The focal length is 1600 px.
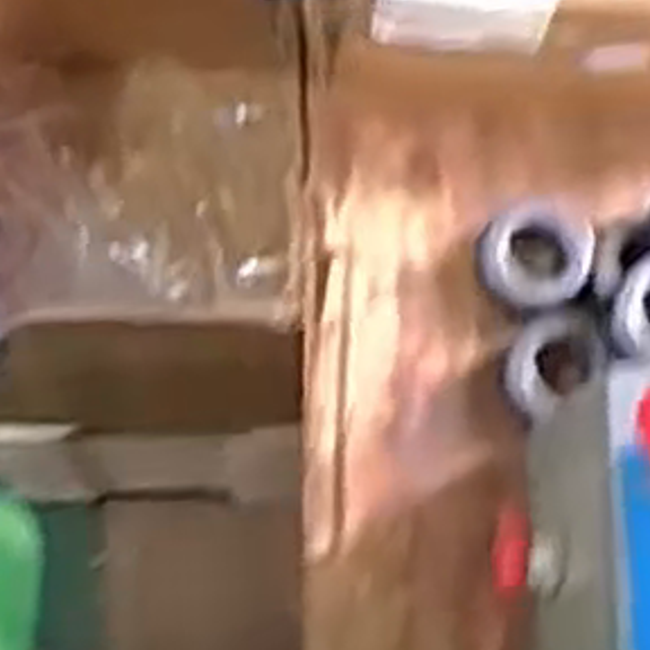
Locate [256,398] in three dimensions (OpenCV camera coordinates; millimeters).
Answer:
(-49, 51, 1142)

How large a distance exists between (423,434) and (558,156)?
19.3 cm

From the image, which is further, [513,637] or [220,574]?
[220,574]

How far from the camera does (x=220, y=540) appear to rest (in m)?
1.476

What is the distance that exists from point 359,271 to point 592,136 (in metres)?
0.169

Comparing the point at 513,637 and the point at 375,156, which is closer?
the point at 513,637

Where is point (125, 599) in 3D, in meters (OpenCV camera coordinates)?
(-0.182, 0.247, 1.474)

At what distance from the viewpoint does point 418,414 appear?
3.065ft

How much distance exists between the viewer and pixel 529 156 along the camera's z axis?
987 millimetres

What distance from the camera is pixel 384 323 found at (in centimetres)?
92.1

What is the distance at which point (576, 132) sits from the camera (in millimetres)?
972

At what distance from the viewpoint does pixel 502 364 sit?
92.6 centimetres

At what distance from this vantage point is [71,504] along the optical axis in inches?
58.90

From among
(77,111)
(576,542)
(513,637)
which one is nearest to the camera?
(576,542)

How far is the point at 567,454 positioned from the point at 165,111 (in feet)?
1.835

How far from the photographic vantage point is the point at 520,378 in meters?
0.886

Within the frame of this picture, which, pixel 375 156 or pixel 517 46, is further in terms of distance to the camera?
pixel 375 156

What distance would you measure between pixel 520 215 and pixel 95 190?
0.412 meters

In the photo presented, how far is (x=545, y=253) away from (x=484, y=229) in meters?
0.037

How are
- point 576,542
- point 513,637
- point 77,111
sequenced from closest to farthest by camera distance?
point 576,542 → point 513,637 → point 77,111

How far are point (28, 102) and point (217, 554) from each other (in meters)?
0.466

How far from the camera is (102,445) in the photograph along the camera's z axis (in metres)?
1.494

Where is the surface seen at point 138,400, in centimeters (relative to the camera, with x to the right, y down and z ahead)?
(-13.6, 5.5, 117.1)
